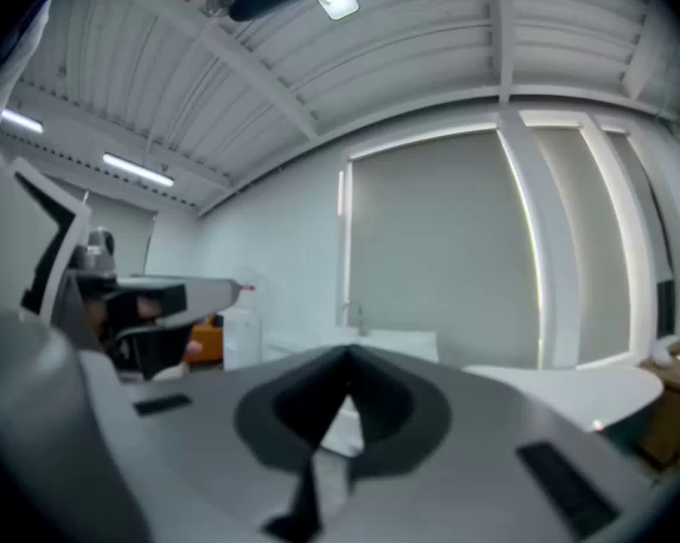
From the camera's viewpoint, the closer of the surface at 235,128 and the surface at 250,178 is the surface at 235,128.
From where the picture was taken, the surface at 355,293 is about 150 centimetres away.
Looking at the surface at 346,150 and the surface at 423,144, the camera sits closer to the surface at 423,144.
